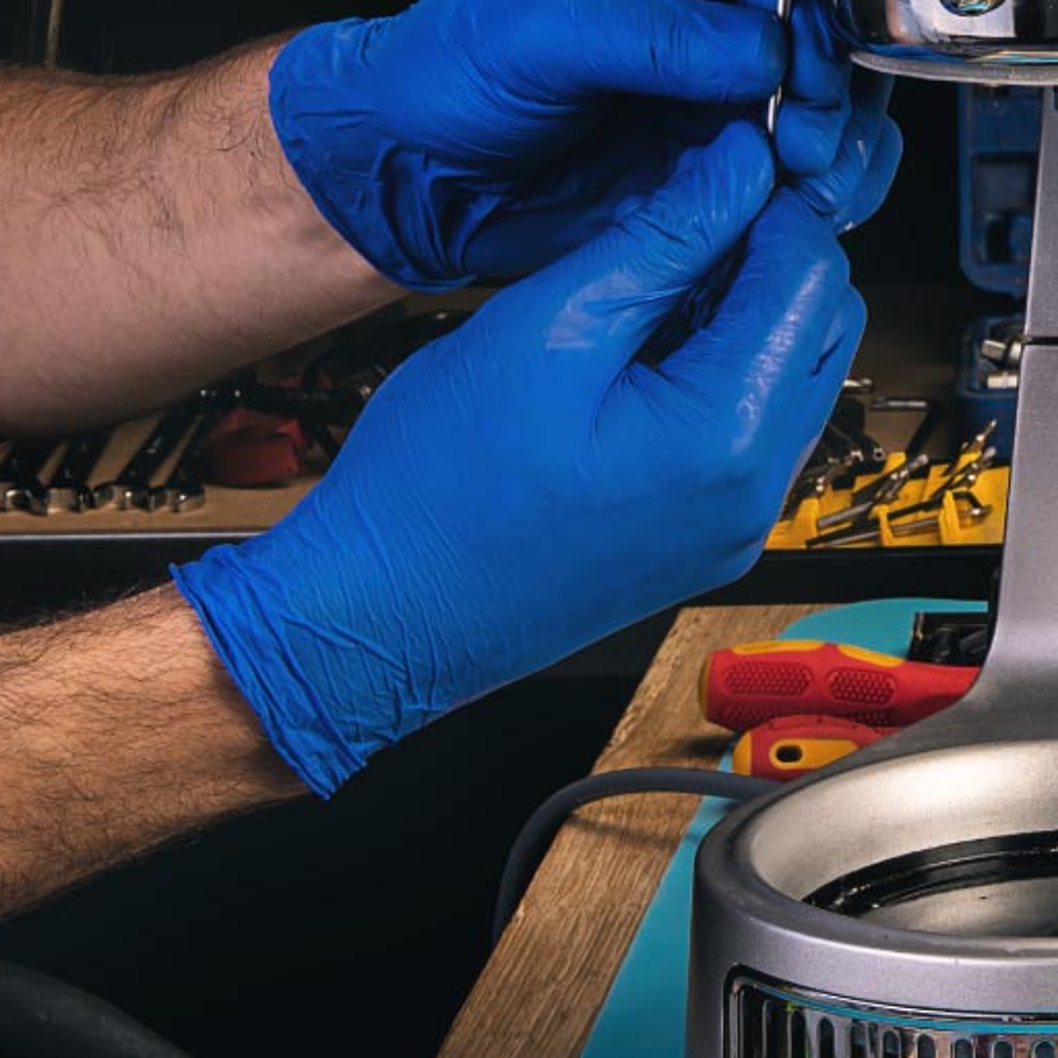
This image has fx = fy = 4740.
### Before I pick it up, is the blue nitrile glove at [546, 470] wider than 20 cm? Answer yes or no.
no

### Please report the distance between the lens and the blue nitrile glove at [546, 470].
110.3 cm.

